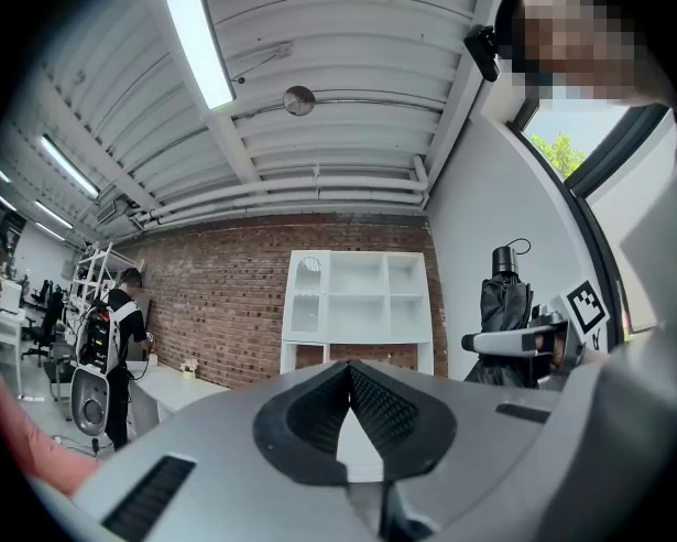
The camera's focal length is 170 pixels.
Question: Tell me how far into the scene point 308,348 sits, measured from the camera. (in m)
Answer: ~1.27 metres.

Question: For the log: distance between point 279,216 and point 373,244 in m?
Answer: ~1.09 metres.

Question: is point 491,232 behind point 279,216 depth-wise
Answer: No.

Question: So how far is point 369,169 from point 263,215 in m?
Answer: ~1.29 metres.

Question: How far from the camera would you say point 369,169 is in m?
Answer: ~1.59 metres.

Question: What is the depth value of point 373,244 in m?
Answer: ~1.58 metres.

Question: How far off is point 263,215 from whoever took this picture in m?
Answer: ~1.81 metres.

